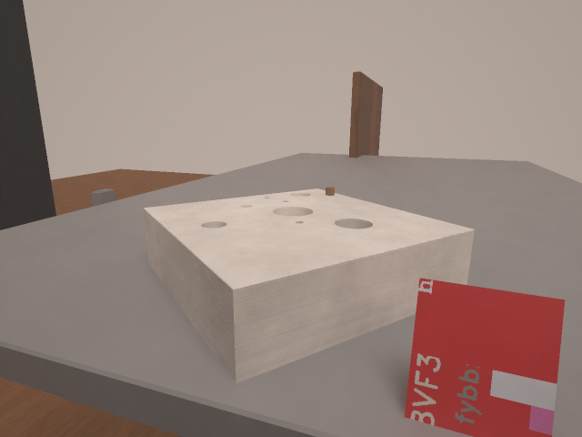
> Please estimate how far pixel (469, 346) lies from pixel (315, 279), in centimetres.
8.8
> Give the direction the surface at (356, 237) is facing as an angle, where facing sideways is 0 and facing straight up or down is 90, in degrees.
90
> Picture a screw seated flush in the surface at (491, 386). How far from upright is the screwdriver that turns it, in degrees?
72
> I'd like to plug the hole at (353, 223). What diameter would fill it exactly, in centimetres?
3.3
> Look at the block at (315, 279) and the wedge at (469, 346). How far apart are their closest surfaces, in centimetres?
5.5
